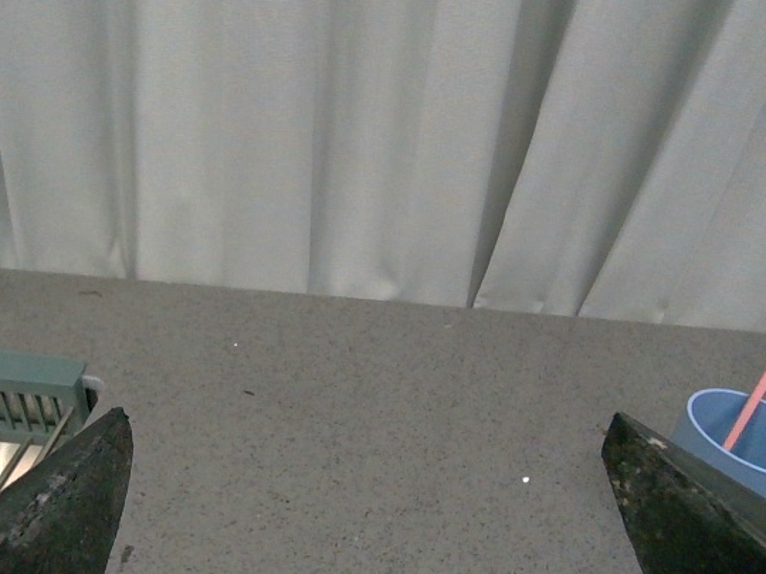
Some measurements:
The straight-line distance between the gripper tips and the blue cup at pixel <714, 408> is 408 mm.
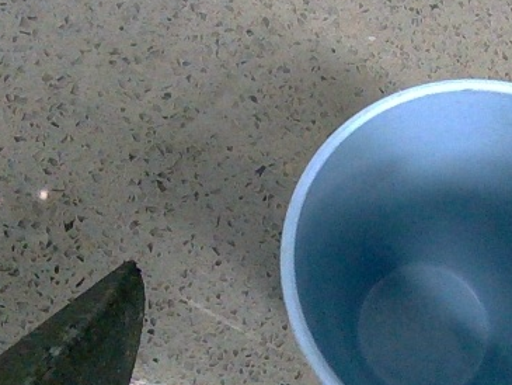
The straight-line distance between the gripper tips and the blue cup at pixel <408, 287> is 82 mm.
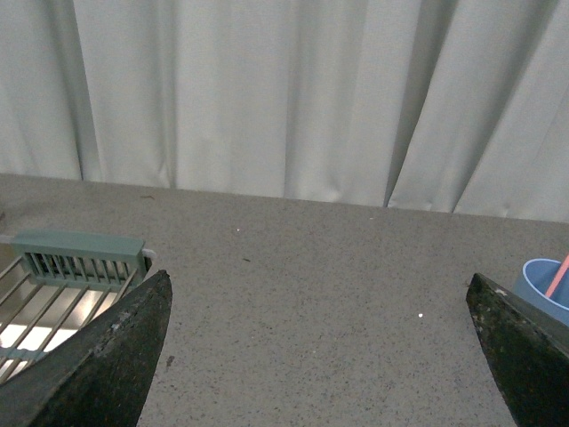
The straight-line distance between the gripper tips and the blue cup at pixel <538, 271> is 409 mm.
